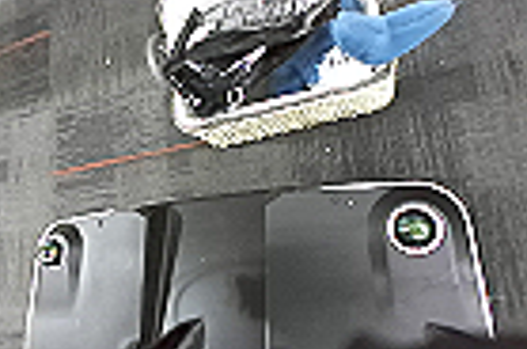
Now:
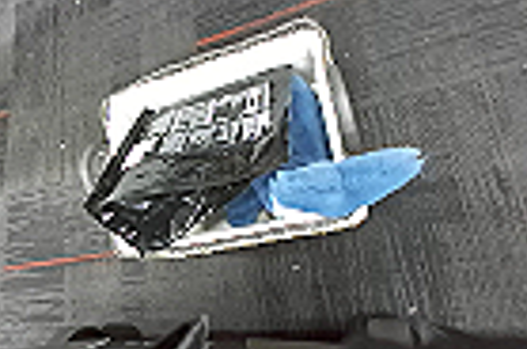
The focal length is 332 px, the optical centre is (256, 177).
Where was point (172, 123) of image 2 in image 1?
[226, 10]
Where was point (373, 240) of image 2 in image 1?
[397, 121]
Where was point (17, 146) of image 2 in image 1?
[61, 63]
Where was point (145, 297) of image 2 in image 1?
[192, 185]
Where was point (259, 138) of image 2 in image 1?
[312, 6]
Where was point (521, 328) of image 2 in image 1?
[520, 181]
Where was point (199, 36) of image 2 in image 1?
out of view
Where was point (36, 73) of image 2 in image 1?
out of view
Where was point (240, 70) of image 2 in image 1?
out of view
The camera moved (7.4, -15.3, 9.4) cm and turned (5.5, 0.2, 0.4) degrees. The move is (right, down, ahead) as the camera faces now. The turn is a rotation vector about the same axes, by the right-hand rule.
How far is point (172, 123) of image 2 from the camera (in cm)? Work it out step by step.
In image 1: (226, 10)
Lens distortion: small
Without the rotation = (226, 10) rotated by (-5.5, -0.2, -0.4) degrees = (225, 48)
Shift in y = 48 - 123 = -75 px
Pixels from centre = 48 - 177 = -129 px
Depth = (focal length * move down - pixels from centre * move ahead) / shift = (332 * (-15.3) - (-129) * 9.4) / (-75) = (-5079.6 - (-1212.6)) / (-75) = -3867 / (-75) = 51.6 cm
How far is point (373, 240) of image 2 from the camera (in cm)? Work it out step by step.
In image 1: (397, 121)
Lens distortion: small
Without the rotation = (397, 121) rotated by (-5.5, -0.2, -0.4) degrees = (394, 152)
Shift in y = 152 - 240 = -88 px
Pixels from centre = 152 - 177 = -25 px
Depth = (focal length * move down - pixels from centre * move ahead) / shift = (332 * (-15.3) - (-25) * 9.4) / (-88) = (-5079.6 - (-235)) / (-88) = -4844.6 / (-88) = 55.1 cm
